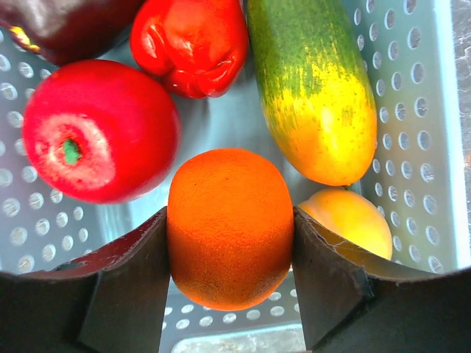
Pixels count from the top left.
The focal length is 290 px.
Please identify which of the orange at (231, 223) and the red tomato at (101, 129) is nearest the camera.
The orange, I think.
Not the length, the width: how wide is the orange at (231, 223)?
Close to 5.3 centimeters.
What is the distance between the camera and the red pepper at (190, 43)?
Its depth is about 13.9 centimeters.
please estimate depth for the yellow fruit at (341, 209)
About 15.4 centimeters.
